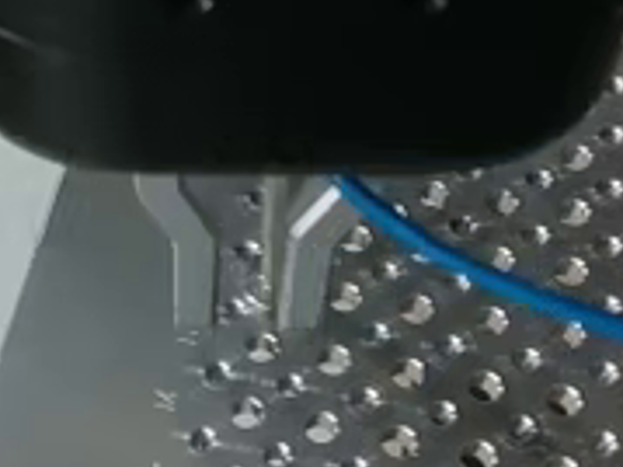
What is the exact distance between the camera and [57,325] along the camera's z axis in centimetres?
29.2

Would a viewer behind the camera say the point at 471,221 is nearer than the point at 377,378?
No

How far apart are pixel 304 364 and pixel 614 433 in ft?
0.264

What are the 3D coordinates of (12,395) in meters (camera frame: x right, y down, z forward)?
(-0.081, 0.044, 0.280)

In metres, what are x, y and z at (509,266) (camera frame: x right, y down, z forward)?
(0.055, 0.009, 0.309)

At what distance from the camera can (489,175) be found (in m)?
0.326

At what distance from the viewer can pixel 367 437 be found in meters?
0.279

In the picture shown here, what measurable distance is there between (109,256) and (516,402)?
120mm

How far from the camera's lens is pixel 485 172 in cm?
32.7

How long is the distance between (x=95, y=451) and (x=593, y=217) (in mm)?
157

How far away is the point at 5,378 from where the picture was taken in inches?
11.13

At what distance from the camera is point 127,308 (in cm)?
29.6

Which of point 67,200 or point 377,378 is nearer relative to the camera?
point 377,378

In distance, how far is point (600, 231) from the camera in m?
0.317

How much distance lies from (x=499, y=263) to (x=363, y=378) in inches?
2.12

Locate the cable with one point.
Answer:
(607,325)

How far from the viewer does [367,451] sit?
277 millimetres
